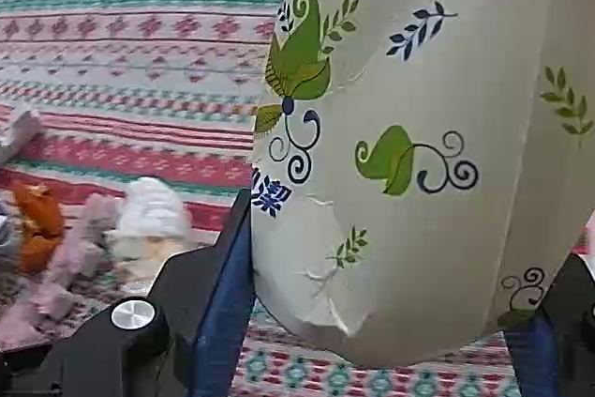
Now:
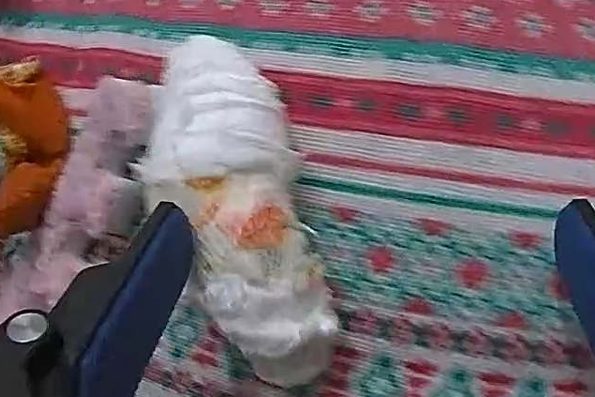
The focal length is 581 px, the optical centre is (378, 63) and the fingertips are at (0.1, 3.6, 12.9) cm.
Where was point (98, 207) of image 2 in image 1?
[80, 258]
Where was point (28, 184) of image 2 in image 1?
[39, 247]
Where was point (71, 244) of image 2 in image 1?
[61, 279]
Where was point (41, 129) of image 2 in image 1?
[49, 221]
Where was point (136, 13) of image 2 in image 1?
[108, 167]
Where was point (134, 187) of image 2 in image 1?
[100, 248]
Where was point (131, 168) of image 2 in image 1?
[105, 234]
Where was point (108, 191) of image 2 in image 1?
[85, 251]
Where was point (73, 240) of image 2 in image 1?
[62, 277]
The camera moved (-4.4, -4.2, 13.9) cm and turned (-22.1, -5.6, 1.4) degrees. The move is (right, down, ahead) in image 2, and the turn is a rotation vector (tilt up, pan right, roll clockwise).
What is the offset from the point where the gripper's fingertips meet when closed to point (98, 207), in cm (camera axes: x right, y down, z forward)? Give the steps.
In image 1: (80, 258)
Lens distortion: too large to triangulate
Depth ≈ 14.2 cm
Right of the camera ≈ -7.7 cm
Down from the camera ≈ 3.9 cm
From the fingertips = (right, down, depth) − fingertips = (-7.7, 3.9, 14.2) − (0.1, 3.6, 12.9) = (-7.8, 0.3, 1.3) cm
If I closed now, would that point be between the fingertips? no
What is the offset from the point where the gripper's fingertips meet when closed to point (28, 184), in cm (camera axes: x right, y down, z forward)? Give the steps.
In image 1: (39, 247)
Lens distortion: too large to triangulate
Depth ≈ 14.6 cm
Right of the camera ≈ -10.3 cm
Down from the camera ≈ 3.6 cm
From the fingertips = (right, down, depth) − fingertips = (-10.3, 3.6, 14.6) − (0.1, 3.6, 12.9) = (-10.4, 0.0, 1.7) cm
If I closed now, would that point be between the fingertips? no
